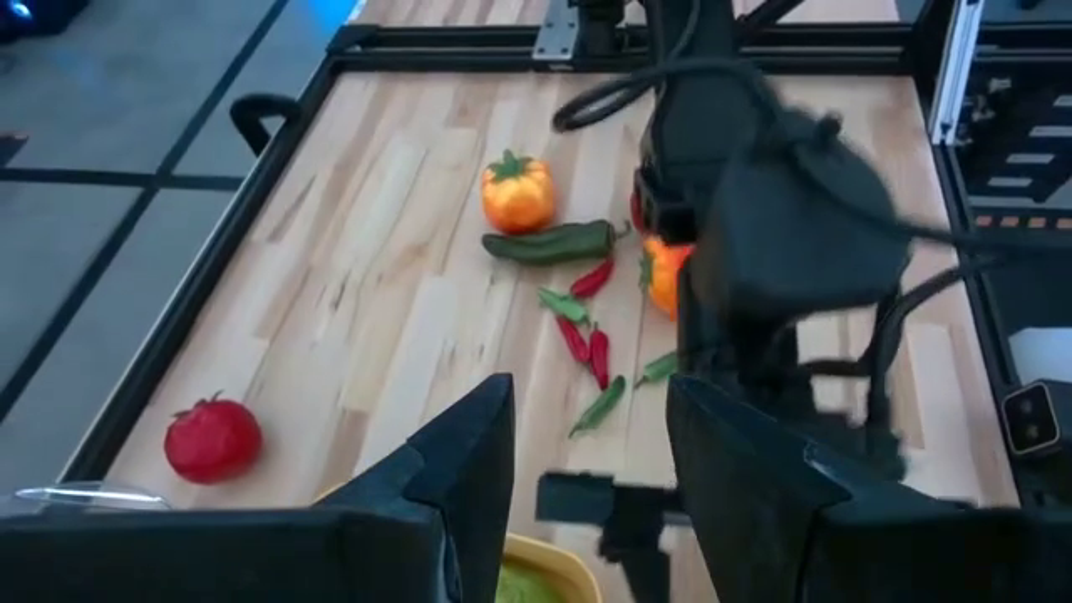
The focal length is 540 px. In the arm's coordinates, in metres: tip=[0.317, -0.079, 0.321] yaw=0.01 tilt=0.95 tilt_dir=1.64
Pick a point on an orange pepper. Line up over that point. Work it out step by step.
Orange pepper: pixel (515, 181)
Spot straight below the gripper: (596, 540)
Gap right in the image ≈ -0.058 m
Gap up in the image ≈ 0.344 m
Image right, in the arm's axes = (cos(yaw), sin(yaw)) = (cos(0.01), sin(0.01)) = (1.000, 0.010)
Image up, in the arm's axes = (-sin(yaw), cos(yaw)) = (-0.010, 1.000)
Move = gap right · image right + gap up · image up = -0.058 · (1.000, 0.010) + 0.344 · (-0.010, 1.000) = (-0.061, 0.343) m
Goal = tip + move = (0.317, -0.079) + (-0.061, 0.343) = (0.256, 0.264) m
Distance to move = √((-0.061)² + 0.343²) = 0.348 m
Lined up already (within 0.02 m)? 0.348 ≥ 0.02, so no
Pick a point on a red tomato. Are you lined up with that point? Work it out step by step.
Red tomato: pixel (213, 432)
Spot straight below the gripper: (596, 540)
Gap right in the image ≈ -0.294 m
Gap up in the image ≈ 0.111 m
Image right, in the arm's axes = (cos(yaw), sin(yaw)) = (cos(0.01), sin(0.01)) = (1.000, 0.010)
Image up, in the arm's axes = (-sin(yaw), cos(yaw)) = (-0.010, 1.000)
Move = gap right · image right + gap up · image up = -0.294 · (1.000, 0.010) + 0.111 · (-0.010, 1.000) = (-0.295, 0.108) m
Goal = tip + move = (0.317, -0.079) + (-0.295, 0.108) = (0.022, 0.029) m
Distance to move = √((-0.295)² + 0.108²) = 0.314 m
Lined up (within 0.02 m)? 0.314 ≥ 0.02, so no
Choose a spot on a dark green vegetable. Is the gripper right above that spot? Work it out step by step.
Dark green vegetable: pixel (572, 242)
Spot straight below the gripper: (596, 540)
Gap right in the image ≈ -0.007 m
Gap up in the image ≈ 0.294 m
Image right, in the arm's axes = (cos(yaw), sin(yaw)) = (cos(0.01), sin(0.01)) = (1.000, 0.010)
Image up, in the arm's axes = (-sin(yaw), cos(yaw)) = (-0.010, 1.000)
Move = gap right · image right + gap up · image up = -0.007 · (1.000, 0.010) + 0.294 · (-0.010, 1.000) = (-0.010, 0.294) m
Goal = tip + move = (0.317, -0.079) + (-0.010, 0.294) = (0.307, 0.215) m
Distance to move = √((-0.010)² + 0.294²) = 0.294 m
Lined up (within 0.02 m)? 0.294 ≥ 0.02, so no
